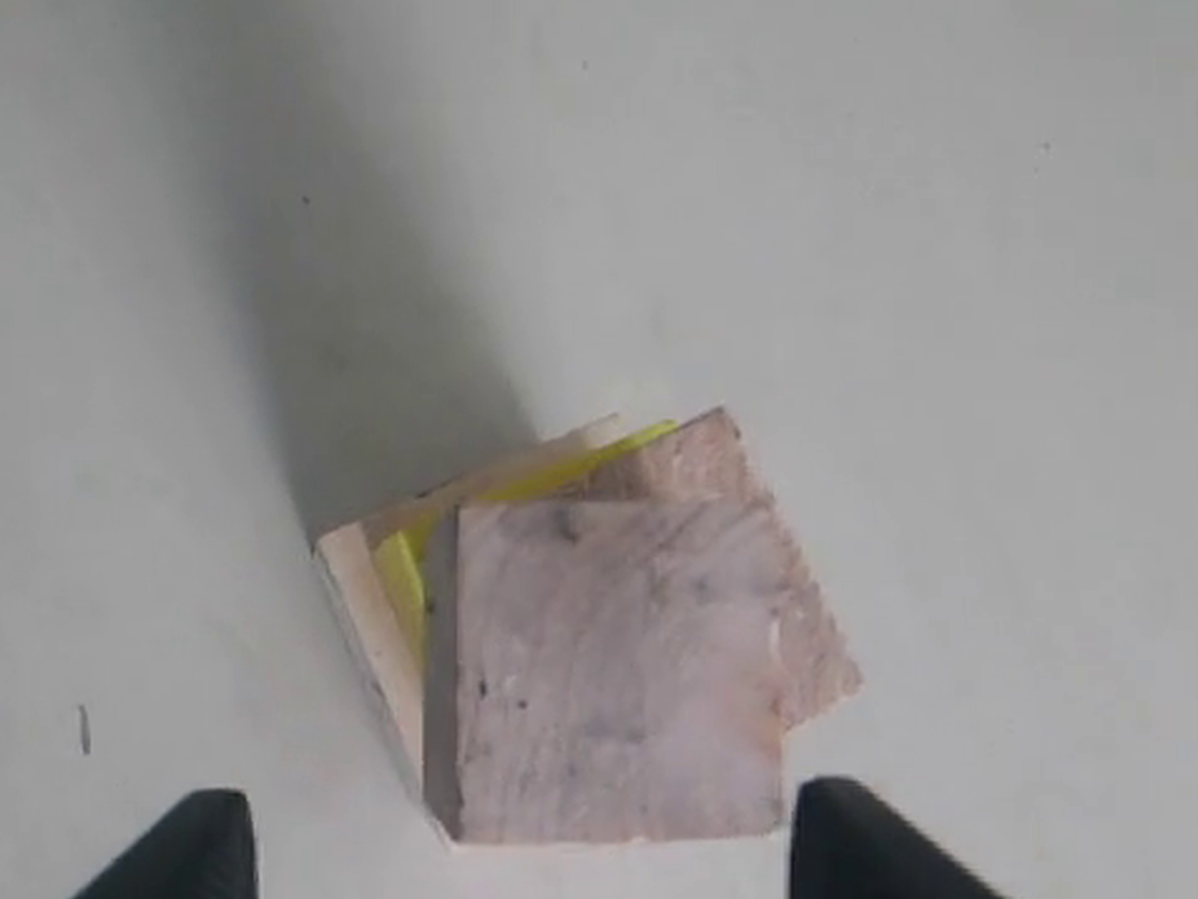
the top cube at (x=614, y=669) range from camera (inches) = 5.7
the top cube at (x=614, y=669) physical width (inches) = 1.7
